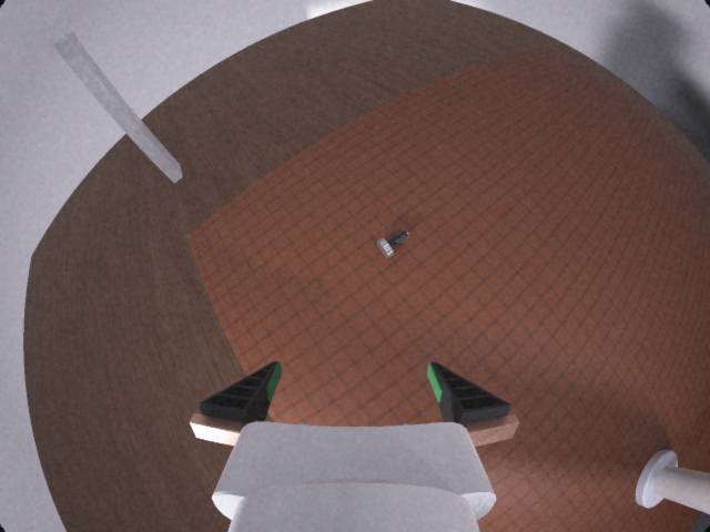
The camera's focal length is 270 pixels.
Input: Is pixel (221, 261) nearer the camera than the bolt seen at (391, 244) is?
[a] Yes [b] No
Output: b
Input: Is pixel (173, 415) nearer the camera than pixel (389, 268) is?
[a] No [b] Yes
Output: a
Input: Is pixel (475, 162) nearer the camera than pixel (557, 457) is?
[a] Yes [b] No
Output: b
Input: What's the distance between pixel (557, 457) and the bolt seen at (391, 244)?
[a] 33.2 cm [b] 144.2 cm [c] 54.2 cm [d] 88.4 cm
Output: a
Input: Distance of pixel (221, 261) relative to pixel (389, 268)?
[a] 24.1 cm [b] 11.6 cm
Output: a
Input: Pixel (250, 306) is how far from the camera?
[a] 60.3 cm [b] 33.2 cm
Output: b
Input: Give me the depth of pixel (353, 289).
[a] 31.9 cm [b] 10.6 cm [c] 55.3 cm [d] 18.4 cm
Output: a
